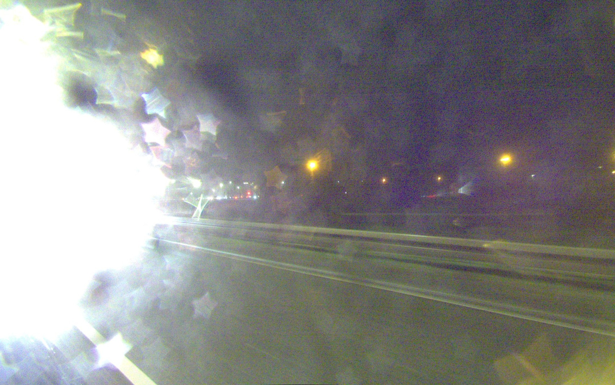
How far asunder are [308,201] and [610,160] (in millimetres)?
7978

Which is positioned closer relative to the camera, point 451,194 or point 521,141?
point 521,141

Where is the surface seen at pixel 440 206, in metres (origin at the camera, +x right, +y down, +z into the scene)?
(3.83, 0.40, 8.89)

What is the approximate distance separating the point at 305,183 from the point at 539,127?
7415mm

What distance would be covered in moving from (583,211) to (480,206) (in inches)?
88.1

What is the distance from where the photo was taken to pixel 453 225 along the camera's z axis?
8516 millimetres

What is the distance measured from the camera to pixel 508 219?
26.2 ft

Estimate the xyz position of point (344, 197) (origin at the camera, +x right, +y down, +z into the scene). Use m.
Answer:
(1.37, 0.20, 10.51)

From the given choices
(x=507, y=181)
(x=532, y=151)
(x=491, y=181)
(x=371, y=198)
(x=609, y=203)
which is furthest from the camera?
(x=371, y=198)

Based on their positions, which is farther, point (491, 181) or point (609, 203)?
point (491, 181)

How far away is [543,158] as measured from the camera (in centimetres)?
769

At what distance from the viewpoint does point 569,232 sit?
6966 mm

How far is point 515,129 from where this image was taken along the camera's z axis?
25.3 ft

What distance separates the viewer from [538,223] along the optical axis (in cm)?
858

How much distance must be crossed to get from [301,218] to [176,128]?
10.1m

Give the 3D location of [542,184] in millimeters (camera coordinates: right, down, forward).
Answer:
(5652, -157, 7543)

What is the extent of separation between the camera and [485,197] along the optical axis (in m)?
8.81

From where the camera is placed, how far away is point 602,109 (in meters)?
6.90

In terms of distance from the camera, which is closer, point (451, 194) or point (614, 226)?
point (614, 226)

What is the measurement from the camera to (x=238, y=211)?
14.0m

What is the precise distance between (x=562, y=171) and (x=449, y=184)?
2435mm

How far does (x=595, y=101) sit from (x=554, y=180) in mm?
1859

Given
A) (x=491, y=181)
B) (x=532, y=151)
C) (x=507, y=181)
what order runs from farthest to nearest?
(x=491, y=181) > (x=507, y=181) > (x=532, y=151)
